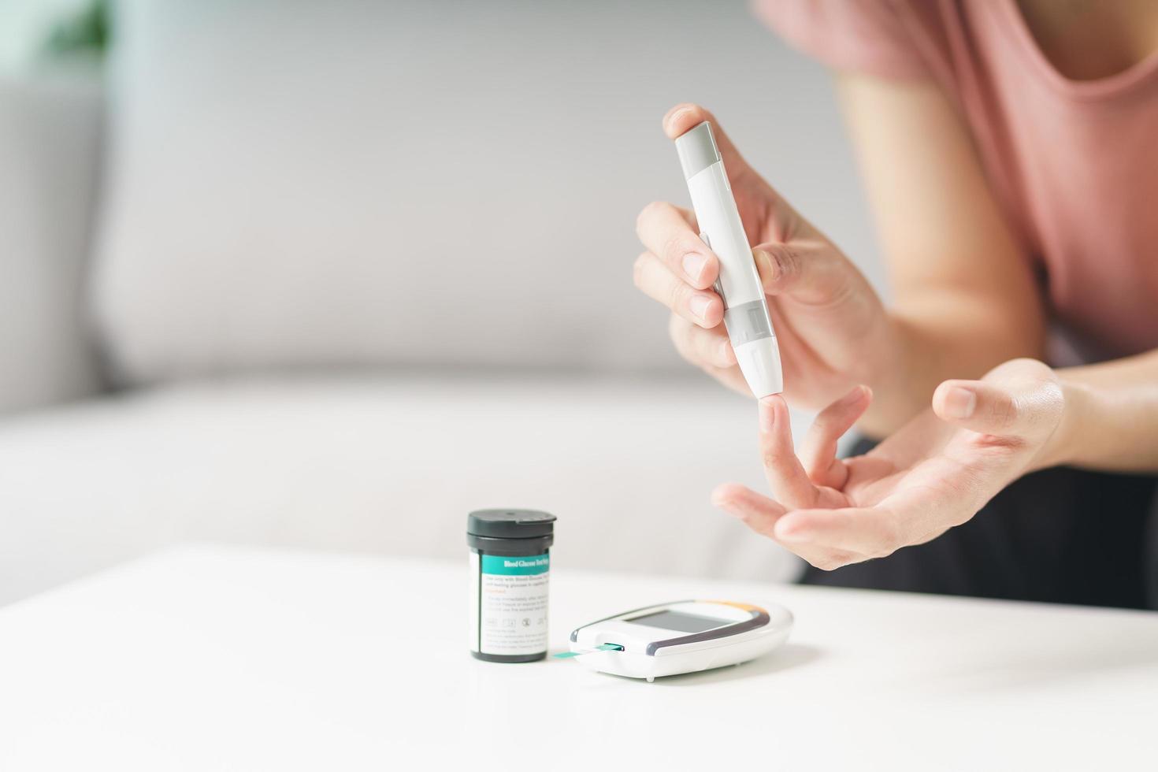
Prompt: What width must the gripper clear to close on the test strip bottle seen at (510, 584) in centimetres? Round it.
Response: Around 3 centimetres

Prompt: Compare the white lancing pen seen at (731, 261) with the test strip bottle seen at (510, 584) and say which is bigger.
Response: The white lancing pen

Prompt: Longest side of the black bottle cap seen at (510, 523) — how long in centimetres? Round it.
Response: Around 3 centimetres

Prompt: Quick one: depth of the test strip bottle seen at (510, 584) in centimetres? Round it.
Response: Around 60 centimetres

